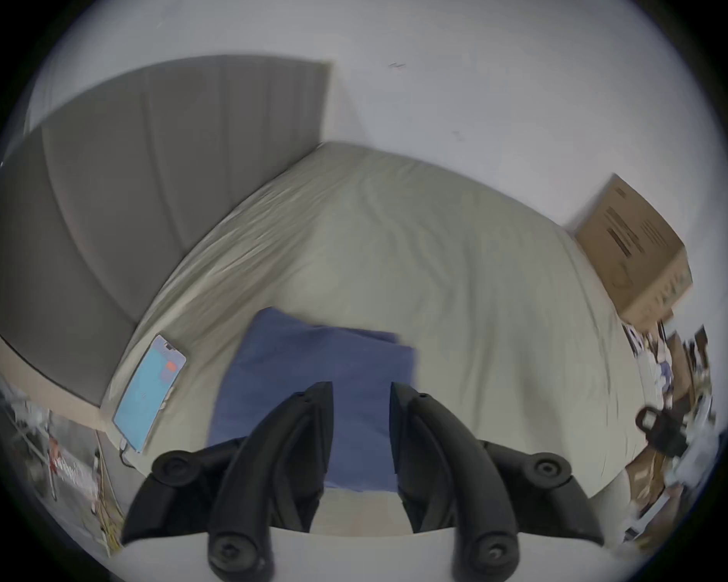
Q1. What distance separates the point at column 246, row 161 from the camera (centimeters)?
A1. The depth is 41.3 cm.

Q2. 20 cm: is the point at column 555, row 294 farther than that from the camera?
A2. Yes.

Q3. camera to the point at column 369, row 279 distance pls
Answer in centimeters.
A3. Close to 36.6 cm.

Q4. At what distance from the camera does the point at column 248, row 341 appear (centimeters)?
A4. About 25.7 cm from the camera.

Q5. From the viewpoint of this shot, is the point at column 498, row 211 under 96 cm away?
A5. Yes.

